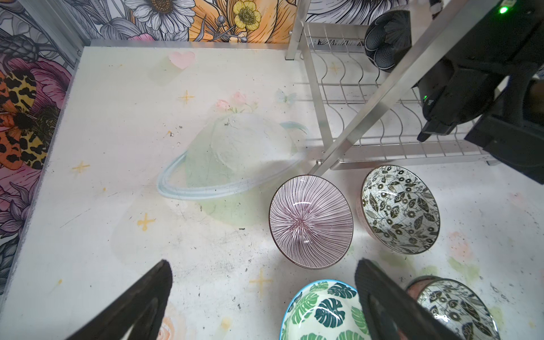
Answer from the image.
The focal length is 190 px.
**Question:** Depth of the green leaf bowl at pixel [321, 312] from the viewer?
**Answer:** Approximately 25.4 centimetres.

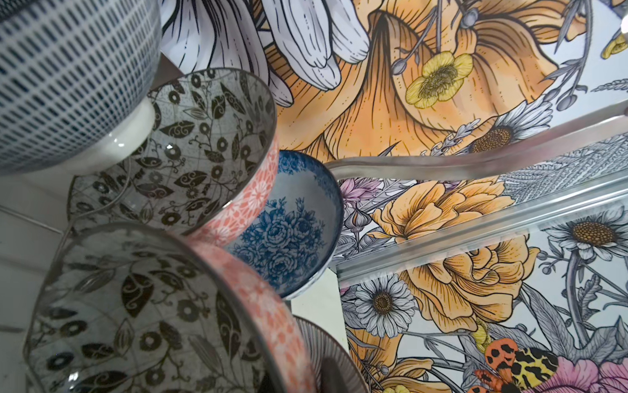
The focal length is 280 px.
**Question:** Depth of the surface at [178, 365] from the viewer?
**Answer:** Approximately 11.6 centimetres.

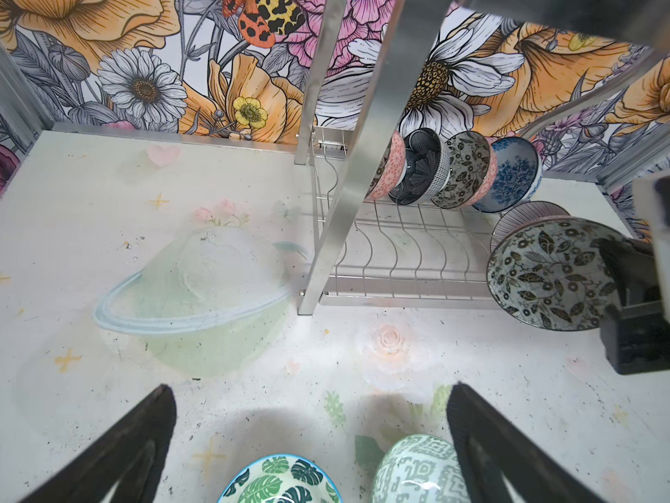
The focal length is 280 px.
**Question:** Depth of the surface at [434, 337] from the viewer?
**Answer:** Approximately 41.1 centimetres.

